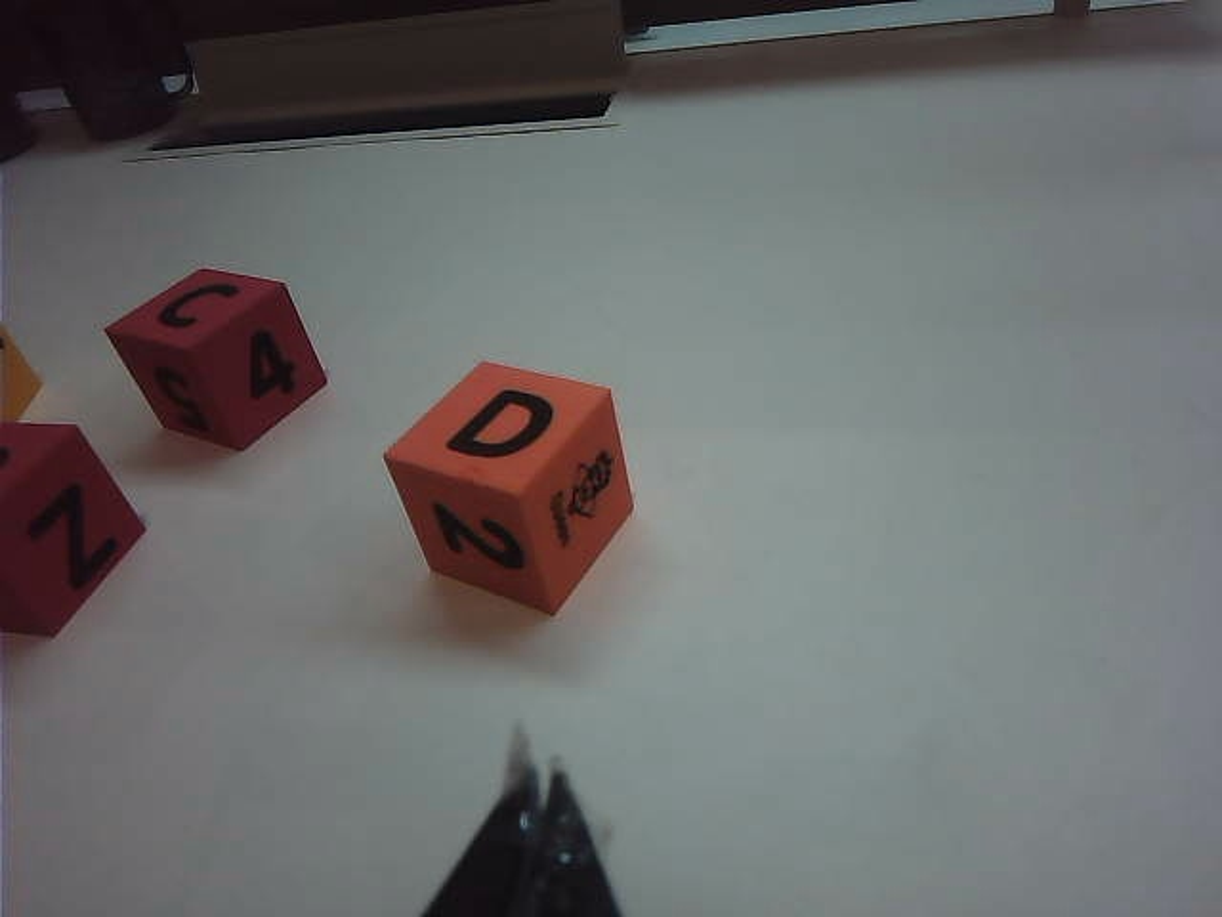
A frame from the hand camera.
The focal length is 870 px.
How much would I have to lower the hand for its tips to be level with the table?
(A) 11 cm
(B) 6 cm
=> (A) 11 cm
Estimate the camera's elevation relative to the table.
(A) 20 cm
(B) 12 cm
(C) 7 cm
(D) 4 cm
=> (A) 20 cm
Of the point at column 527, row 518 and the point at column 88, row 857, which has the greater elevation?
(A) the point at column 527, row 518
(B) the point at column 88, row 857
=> (A) the point at column 527, row 518
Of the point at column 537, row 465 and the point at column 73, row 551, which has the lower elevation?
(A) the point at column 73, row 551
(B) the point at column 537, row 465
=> (A) the point at column 73, row 551
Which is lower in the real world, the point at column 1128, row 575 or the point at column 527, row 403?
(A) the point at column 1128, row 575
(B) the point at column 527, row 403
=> (A) the point at column 1128, row 575
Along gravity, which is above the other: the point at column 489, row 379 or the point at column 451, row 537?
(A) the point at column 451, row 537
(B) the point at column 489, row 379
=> (B) the point at column 489, row 379
